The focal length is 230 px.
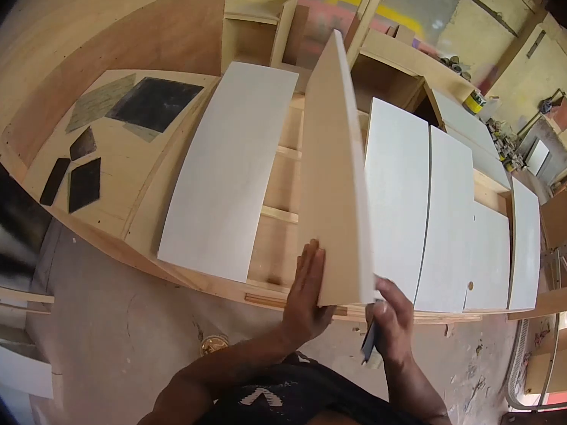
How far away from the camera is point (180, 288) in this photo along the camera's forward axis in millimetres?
1204

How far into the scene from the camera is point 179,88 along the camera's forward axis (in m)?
0.616

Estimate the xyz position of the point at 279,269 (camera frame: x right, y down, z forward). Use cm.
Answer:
(-1.1, 15.3, 61.8)

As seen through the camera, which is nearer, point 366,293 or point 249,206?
point 366,293

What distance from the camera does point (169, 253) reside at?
521mm

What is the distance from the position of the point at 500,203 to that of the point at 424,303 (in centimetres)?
72.2

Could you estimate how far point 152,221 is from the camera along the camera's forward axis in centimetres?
50.3

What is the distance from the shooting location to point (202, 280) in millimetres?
1188

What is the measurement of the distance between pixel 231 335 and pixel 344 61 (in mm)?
1317

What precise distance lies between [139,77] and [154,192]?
514 millimetres

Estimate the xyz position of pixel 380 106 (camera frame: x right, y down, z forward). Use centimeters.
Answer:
(32.8, -36.9, 70.0)

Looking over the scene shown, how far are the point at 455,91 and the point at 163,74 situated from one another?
2223mm

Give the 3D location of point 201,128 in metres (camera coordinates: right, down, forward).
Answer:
(-0.236, -0.235, 0.606)

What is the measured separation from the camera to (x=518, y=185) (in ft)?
2.300

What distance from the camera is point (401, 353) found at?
0.257 m

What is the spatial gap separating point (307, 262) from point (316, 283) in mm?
38

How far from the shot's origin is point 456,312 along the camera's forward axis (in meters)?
0.585

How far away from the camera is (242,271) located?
0.556 m

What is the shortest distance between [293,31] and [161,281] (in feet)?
8.140
